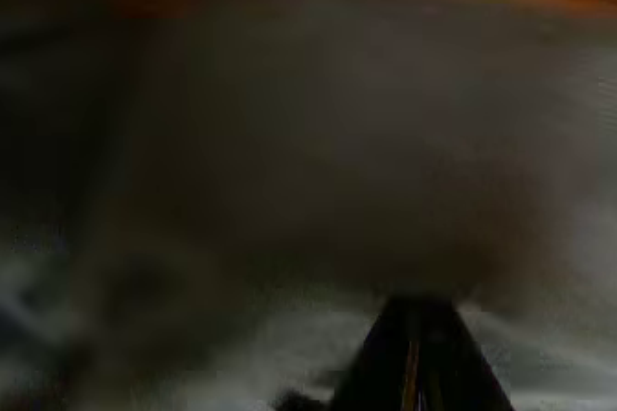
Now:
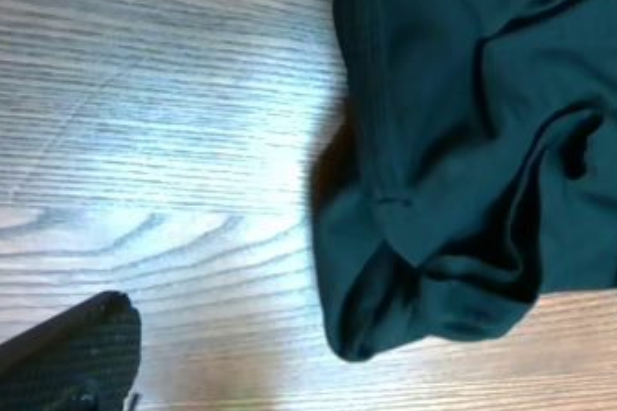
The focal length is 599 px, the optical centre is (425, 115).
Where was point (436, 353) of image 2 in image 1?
out of view
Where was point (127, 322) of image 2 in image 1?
on the gripper
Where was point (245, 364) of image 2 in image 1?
out of view
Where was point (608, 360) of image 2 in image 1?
out of view
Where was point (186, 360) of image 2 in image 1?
out of view
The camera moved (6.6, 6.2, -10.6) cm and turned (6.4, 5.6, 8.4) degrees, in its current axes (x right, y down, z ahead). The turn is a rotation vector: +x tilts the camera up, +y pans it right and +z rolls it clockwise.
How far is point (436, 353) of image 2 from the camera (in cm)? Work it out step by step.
Match in image 1: out of view, so can't triangulate
Depth by eye ≈ 33.5 cm
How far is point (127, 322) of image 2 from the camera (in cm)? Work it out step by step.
Match in image 1: it moves with the camera, so can't triangulate
Depth by eye ≈ 9.3 cm
